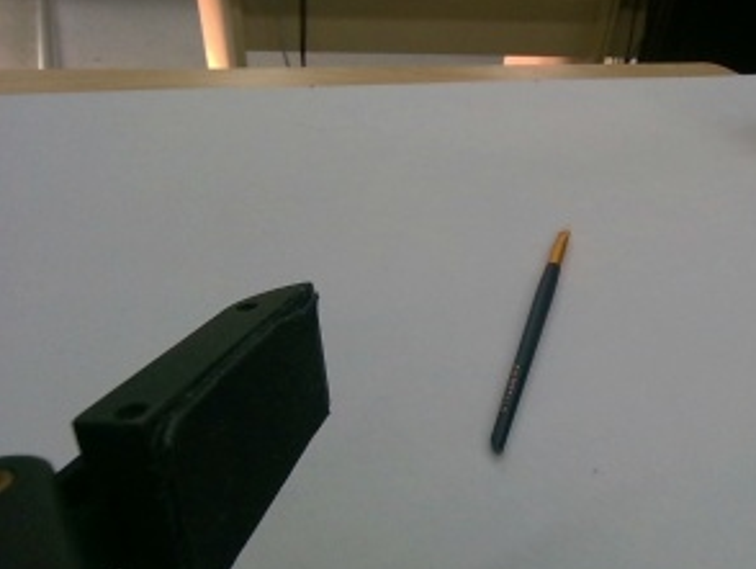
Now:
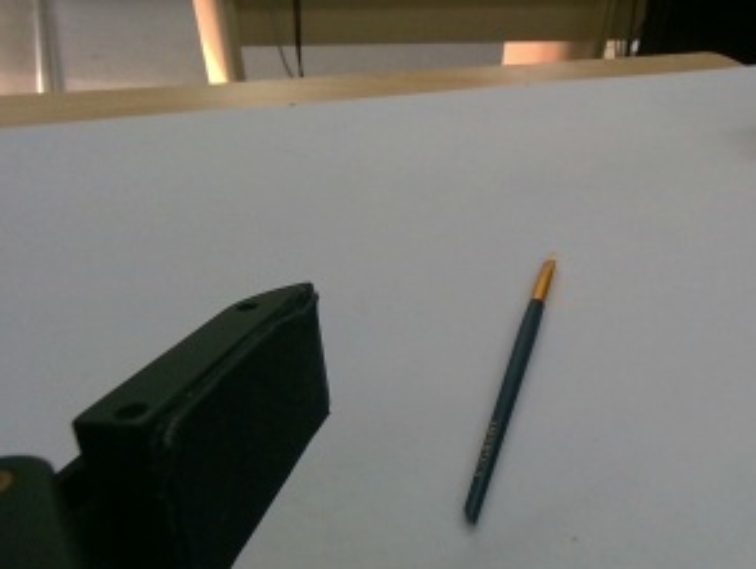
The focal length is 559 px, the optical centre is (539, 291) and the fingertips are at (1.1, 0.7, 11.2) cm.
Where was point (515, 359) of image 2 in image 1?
[533, 318]
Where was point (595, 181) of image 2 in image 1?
[603, 167]
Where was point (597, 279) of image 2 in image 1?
[608, 252]
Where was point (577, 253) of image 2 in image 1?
[588, 230]
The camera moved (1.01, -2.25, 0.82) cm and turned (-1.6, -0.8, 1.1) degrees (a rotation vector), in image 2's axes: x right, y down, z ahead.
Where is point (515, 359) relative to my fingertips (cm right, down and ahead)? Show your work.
In image 1: (533, 318)
Lens distortion: small
Without the rotation = (533, 318) rotated by (1.6, 0.8, -1.1) degrees = (541, 302)
Disparity in y = 302 - 359 = -57 px
Pixels from centre = 302 - 291 = 11 px
Depth = (focal length * move down - pixels from centre * move ahead) / disparity = (559 * (-2.25) - 11 * 0.82) / (-57) = (-1257.75 - 9.02) / (-57) = -1266.77 / (-57) = 22.2 cm
Right of the camera = (x - centre x) * depth / focal length = (515 - 539) * 22.2 / 559 = -1.0 cm
Down from the camera = (y - centre y) * depth / focal length = (359 - 291) * 22.2 / 559 = 2.7 cm
Offset = (right, down, depth) - fingertips = (-1.0, 2.7, 22.2) - (1.1, 0.7, 11.2) = (-2.1, 2.0, 11.0) cm
Would the fingertips close on that exact spot? no
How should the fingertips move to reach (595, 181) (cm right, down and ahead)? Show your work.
In image 1: (603, 167)
Lens distortion: small
Without the rotation = (603, 167) rotated by (1.6, 0.8, -1.1) degrees = (609, 149)
Disparity in y = 149 - 181 = -32 px
Pixels from centre = 149 - 291 = -142 px
Depth = (focal length * move down - pixels from centre * move ahead) / disparity = (559 * (-2.25) - (-142) * 0.82) / (-32) = (-1257.75 - (-116.44)) / (-32) = -1141.31 / (-32) = 35.7 cm
Right of the camera = (x - centre x) * depth / focal length = (595 - 539) * 35.7 / 559 = 3.6 cm
Down from the camera = (y - centre y) * depth / focal length = (181 - 291) * 35.7 / 559 = -7.0 cm
Offset = (right, down, depth) - fingertips = (3.6, -7.0, 35.7) - (1.1, 0.7, 11.2) = (2.5, -7.7, 24.5) cm
Would the fingertips close on that exact spot? no
